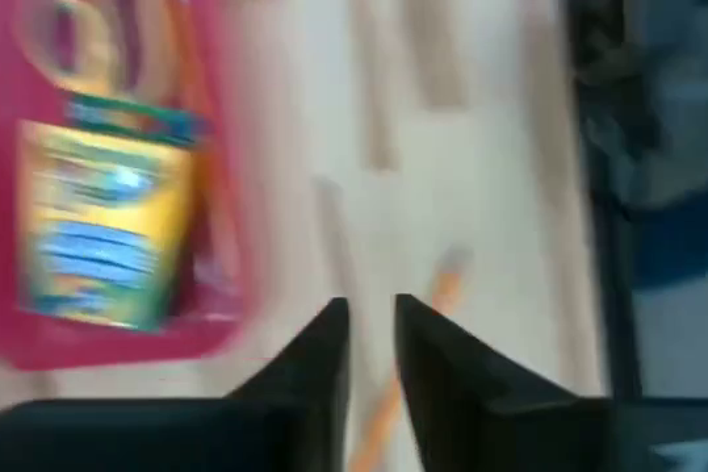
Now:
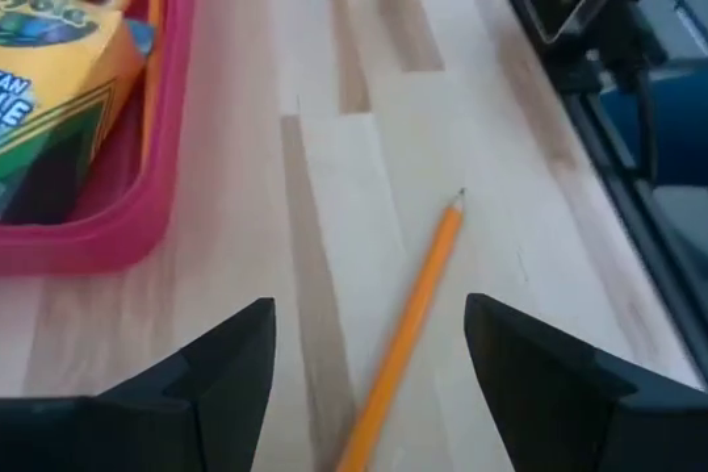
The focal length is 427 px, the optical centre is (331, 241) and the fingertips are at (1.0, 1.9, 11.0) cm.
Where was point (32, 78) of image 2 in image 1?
[150, 235]
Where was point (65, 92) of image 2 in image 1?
[172, 241]
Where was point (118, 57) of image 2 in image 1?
[189, 190]
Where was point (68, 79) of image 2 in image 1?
[172, 227]
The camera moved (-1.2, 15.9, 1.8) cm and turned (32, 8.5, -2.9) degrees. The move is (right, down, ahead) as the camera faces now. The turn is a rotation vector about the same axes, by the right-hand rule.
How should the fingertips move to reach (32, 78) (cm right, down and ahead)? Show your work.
In image 1: (150, 235)
Lens distortion: small
With the camera's turn undone = (150, 235) rotated by (-32, -8.5, 2.9) degrees = (22, 497)
Shift in y = 497 - 78 = 419 px
Pixels from centre = 497 - 241 = 256 px
Depth = (focal length × move down - pixels from centre × move ahead) / shift = (427 × 15.9 - 256 × 1.8) / 419 = (6789.3 - 460.8) / 419 = 6328.5 / 419 = 15.1 cm
Right of the camera = (x - centre x) × depth / focal length = (32 - 331) × 15.1 / 427 = -10.6 cm
Down from the camera = (y - centre y) × depth / focal length = (78 - 241) × 15.1 / 427 = -5.8 cm
Offset = (right, down, depth) - fingertips = (-10.6, -5.8, 15.1) - (1.0, 1.9, 11.0) = (-11.6, -7.7, 4.1) cm
Is that point where the fingertips would close? no
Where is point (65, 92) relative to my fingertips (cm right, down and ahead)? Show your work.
In image 1: (172, 241)
Lens distortion: small
With the camera's turn undone = (172, 241) rotated by (-32, -8.5, 2.9) degrees = (49, 506)
Shift in y = 506 - 92 = 414 px
Pixels from centre = 506 - 241 = 265 px
Depth = (focal length × move down - pixels from centre × move ahead) / shift = (427 × 15.9 - 265 × 1.8) / 414 = (6789.3 - 477) / 414 = 6312.3 / 414 = 15.2 cm
Right of the camera ≈ -9.6 cm
Down from the camera ≈ -5.4 cm
Offset = (right, down, depth) - fingertips = (-9.6, -5.4, 15.2) - (1.0, 1.9, 11.0) = (-10.6, -7.3, 4.2) cm
Is that point where the fingertips would close? no
